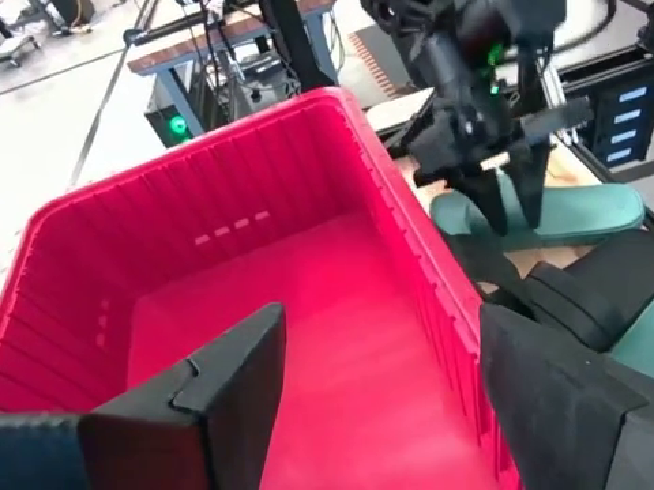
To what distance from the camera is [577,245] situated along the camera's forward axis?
1.706ft

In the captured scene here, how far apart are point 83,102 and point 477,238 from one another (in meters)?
4.217

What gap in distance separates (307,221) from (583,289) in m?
0.377

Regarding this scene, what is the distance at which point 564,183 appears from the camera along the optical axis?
61.4cm

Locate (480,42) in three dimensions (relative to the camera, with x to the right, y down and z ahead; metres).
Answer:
(0.143, -0.189, 0.404)

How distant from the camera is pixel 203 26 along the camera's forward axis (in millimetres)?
1650

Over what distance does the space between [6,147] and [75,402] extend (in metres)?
4.082

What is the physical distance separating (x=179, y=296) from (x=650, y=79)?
33.90 inches

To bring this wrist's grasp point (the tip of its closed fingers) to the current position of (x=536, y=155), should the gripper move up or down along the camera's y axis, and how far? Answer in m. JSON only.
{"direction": "up", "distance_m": 0.111}

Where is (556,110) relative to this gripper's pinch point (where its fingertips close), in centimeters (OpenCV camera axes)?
(19.9, -14.5, 29.1)

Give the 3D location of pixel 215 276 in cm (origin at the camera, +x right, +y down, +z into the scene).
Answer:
(-16.7, 4.9, 67.9)

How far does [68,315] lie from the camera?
0.541 metres

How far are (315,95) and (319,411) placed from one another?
37.0 cm

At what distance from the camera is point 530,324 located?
0.090m

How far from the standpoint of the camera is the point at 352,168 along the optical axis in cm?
58.4

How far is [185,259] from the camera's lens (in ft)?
2.198

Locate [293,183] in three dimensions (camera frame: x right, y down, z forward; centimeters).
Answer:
(-4.5, -8.5, 61.2)

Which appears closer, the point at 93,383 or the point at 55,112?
the point at 93,383

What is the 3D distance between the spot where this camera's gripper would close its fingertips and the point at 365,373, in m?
0.417

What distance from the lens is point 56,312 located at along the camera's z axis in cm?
52.3

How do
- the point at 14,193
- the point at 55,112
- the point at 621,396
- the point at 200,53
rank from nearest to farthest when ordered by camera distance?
the point at 621,396
the point at 200,53
the point at 14,193
the point at 55,112

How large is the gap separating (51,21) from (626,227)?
6.353 m

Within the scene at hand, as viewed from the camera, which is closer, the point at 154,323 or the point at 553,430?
the point at 553,430

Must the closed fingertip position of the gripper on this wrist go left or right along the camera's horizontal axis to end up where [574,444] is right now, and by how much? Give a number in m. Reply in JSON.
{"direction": "right", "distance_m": 0.024}

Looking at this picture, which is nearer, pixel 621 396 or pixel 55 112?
pixel 621 396

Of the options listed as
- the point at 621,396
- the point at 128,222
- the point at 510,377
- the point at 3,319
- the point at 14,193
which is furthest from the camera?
the point at 14,193

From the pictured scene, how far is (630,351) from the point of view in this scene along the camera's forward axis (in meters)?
0.405
